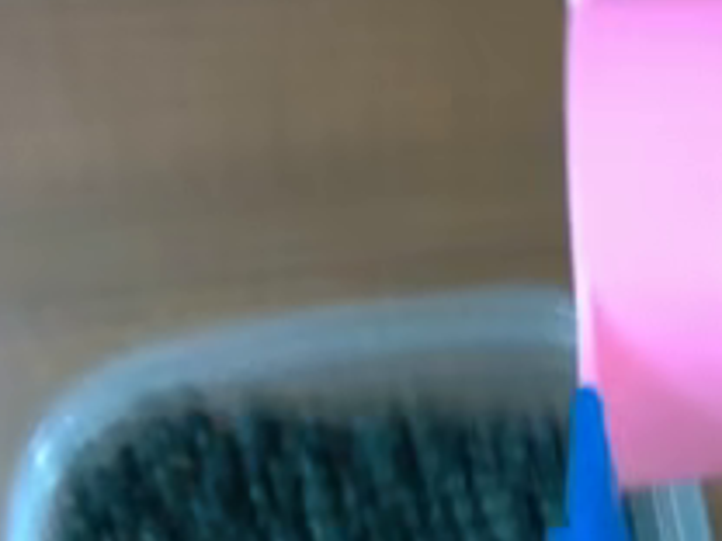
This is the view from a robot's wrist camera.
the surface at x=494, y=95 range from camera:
0.40 meters
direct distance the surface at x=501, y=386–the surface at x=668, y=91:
0.18 meters
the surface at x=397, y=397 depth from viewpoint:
0.31 meters
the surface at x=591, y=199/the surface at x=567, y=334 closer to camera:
the surface at x=591, y=199
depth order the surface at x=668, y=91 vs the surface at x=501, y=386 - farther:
the surface at x=501, y=386
